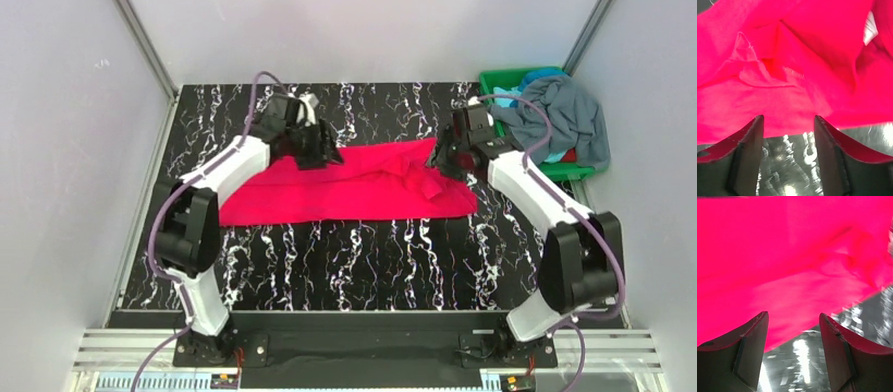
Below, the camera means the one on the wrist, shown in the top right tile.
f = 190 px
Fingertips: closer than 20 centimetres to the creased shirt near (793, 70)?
Yes.
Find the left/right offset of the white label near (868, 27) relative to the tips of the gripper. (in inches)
Approximately 3 inches right.
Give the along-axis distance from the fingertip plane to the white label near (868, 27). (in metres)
0.10 metres ahead.
